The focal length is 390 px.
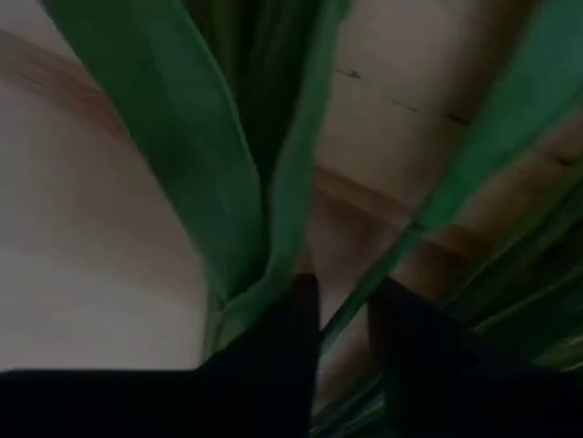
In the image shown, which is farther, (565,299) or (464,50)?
(565,299)

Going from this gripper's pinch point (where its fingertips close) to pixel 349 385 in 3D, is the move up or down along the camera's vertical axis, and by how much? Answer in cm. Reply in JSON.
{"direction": "down", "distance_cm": 3.3}

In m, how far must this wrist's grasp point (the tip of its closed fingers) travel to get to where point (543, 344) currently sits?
0.059

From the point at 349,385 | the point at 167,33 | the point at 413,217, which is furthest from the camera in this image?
the point at 349,385

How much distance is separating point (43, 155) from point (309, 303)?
6.3cm

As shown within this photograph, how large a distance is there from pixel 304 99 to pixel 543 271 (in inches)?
3.08

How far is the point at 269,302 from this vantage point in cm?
9.9

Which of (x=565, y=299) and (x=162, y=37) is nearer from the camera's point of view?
(x=162, y=37)

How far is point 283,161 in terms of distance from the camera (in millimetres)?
84

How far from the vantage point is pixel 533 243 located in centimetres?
9.8

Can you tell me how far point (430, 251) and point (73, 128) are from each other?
86 millimetres

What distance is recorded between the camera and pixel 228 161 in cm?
8.3

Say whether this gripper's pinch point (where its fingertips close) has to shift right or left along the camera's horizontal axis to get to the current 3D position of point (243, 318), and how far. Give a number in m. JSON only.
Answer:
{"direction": "left", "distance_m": 0.028}

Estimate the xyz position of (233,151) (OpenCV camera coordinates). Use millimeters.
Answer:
(-12, -14, 82)

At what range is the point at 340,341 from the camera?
115 millimetres

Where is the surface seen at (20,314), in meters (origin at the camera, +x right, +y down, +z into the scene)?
(-0.069, 0.024, 0.103)

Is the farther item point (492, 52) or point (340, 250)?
point (340, 250)

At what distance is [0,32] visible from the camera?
73 millimetres

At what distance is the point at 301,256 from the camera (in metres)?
0.100

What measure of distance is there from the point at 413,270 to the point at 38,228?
9.2cm

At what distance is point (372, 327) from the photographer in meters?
0.102

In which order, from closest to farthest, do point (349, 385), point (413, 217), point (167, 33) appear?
point (167, 33) < point (413, 217) < point (349, 385)

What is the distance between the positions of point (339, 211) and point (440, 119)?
3.1 cm

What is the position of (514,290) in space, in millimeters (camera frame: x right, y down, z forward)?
(60, 19, 103)

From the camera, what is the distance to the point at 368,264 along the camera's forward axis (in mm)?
101

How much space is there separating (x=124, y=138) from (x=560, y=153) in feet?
0.321

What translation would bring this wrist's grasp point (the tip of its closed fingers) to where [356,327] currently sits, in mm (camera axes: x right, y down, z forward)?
(3, 12, 4)
